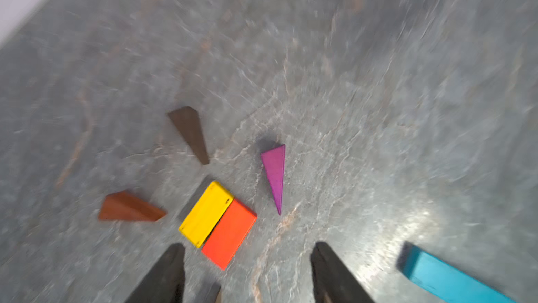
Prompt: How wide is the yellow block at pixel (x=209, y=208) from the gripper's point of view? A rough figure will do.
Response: 0.03 m

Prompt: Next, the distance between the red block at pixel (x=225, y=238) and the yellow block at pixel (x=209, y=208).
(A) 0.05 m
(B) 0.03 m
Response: (B)

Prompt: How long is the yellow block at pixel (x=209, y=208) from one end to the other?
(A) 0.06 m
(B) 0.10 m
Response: (A)

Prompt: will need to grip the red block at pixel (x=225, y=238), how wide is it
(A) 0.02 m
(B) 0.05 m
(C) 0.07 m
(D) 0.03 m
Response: (D)

